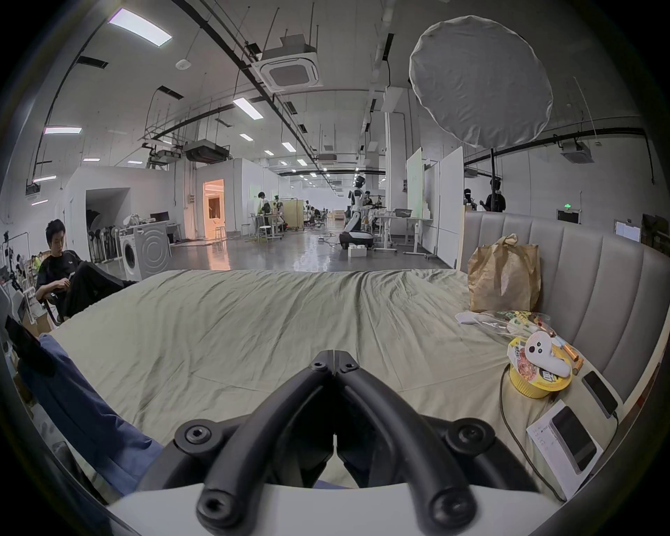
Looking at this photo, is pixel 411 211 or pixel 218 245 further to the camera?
pixel 218 245

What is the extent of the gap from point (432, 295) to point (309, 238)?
527.2 cm

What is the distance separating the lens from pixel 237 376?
1.107 ft

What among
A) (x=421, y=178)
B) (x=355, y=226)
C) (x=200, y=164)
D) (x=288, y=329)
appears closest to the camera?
(x=288, y=329)

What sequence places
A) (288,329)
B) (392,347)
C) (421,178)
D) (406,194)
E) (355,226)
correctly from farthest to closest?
(406,194) > (355,226) > (421,178) > (288,329) > (392,347)

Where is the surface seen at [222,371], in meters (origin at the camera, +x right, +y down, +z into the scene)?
(-0.243, 0.222, 0.344)

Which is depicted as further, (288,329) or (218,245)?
(218,245)

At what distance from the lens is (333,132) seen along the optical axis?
21.326 feet

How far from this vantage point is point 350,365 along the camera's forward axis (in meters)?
0.089

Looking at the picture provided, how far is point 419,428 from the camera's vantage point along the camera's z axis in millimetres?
44

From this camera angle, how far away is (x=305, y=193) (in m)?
7.033

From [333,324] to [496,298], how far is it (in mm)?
531

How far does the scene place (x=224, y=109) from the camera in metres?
3.376

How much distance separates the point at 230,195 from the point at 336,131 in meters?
4.623

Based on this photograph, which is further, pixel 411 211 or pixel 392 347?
pixel 411 211

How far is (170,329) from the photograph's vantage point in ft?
1.498

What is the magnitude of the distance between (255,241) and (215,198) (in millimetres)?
2938

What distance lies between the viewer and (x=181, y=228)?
18.729 ft

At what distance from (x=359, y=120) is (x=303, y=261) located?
231.18 inches

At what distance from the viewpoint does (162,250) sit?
203.4 cm

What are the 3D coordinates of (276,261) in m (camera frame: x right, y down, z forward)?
(-1.064, -0.124, 3.488)

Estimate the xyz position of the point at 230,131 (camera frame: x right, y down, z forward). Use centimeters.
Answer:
(-388.9, -506.6, 550.7)

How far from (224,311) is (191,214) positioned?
7711mm
